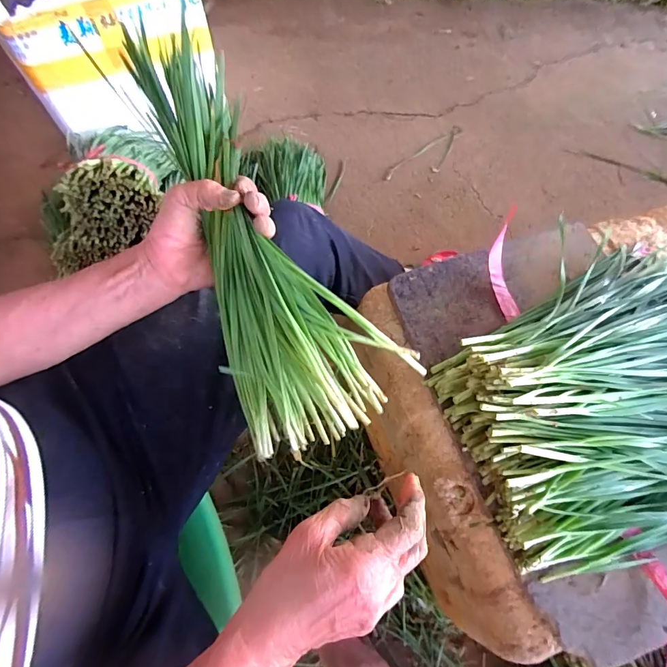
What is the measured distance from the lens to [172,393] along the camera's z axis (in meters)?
0.393

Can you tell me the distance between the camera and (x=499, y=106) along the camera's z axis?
1.182 meters

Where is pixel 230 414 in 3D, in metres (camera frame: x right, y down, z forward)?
(-0.113, 0.091, 0.428)

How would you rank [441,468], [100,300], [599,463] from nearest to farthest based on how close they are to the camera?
[599,463], [100,300], [441,468]

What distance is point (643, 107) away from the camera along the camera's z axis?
115.8 cm

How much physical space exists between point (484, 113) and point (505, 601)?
1.274 m

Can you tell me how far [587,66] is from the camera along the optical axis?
1254mm

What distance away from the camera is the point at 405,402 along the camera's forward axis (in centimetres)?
43.5

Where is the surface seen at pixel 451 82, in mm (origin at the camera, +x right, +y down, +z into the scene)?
(377, -786, 1228)

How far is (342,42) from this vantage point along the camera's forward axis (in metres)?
1.336

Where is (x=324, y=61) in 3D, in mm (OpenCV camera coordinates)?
(-23, -889, 1308)

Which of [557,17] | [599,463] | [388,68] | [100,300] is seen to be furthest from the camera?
[557,17]

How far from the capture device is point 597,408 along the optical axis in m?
0.312

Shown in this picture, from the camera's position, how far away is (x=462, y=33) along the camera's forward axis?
137.3 cm

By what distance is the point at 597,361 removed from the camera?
0.322m

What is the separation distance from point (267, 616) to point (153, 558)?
160mm

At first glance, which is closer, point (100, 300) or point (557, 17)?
point (100, 300)

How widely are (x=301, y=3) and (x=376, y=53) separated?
41.5 cm

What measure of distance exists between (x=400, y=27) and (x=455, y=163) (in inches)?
29.13

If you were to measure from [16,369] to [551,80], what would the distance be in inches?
61.53

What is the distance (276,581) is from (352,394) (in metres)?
0.153

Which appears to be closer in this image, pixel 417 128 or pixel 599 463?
pixel 599 463
